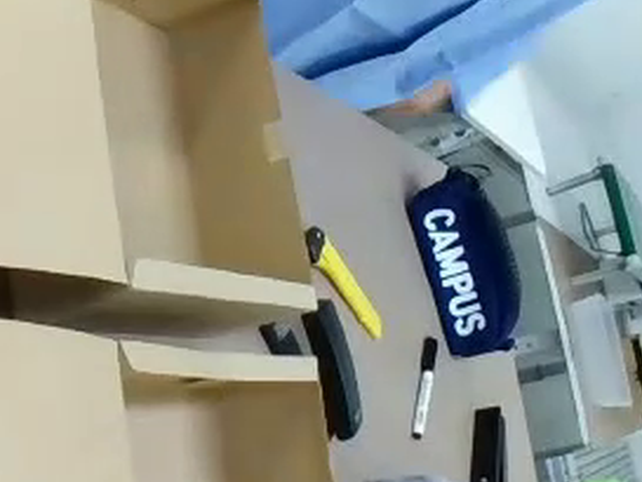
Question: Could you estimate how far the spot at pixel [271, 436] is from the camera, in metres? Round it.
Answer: 0.54 metres

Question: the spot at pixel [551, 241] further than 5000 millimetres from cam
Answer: Nope

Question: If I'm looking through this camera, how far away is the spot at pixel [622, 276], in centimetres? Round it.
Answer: 227 centimetres

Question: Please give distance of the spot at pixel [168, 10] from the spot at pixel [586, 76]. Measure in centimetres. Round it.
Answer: 305 centimetres

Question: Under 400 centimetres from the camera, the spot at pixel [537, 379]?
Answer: Yep

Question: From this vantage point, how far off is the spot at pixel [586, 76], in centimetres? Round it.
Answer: 336 centimetres

